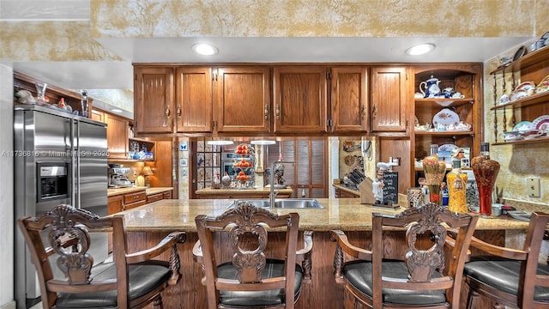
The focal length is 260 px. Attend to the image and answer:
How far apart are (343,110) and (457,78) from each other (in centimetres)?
116

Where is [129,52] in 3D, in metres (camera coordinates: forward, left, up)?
(2.05, 1.13, 0.79)

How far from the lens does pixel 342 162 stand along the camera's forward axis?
5438 mm

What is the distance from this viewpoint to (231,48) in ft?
6.59

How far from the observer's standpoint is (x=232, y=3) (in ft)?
5.93

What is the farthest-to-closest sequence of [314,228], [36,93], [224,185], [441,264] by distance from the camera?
[224,185] > [36,93] > [314,228] > [441,264]

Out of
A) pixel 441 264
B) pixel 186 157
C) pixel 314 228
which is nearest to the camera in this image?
pixel 441 264

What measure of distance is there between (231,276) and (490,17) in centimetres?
237

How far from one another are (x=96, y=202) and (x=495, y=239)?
12.1 feet

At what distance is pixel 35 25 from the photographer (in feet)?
6.92

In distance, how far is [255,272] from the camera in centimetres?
112

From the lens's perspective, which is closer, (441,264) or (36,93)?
(441,264)

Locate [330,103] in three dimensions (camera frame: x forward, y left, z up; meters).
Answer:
(2.29, -0.49, 0.44)

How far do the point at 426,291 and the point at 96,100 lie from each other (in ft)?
13.5

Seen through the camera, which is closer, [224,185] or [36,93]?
[36,93]

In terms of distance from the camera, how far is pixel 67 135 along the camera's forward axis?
8.63 feet

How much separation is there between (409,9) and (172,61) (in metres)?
1.86

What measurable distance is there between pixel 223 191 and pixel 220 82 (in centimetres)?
240

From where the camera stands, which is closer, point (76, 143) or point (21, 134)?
point (21, 134)

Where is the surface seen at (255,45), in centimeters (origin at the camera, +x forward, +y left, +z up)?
(197, 14, 81)

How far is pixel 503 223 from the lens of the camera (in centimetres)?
158

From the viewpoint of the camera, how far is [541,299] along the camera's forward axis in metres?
1.18

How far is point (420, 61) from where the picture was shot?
7.43 ft
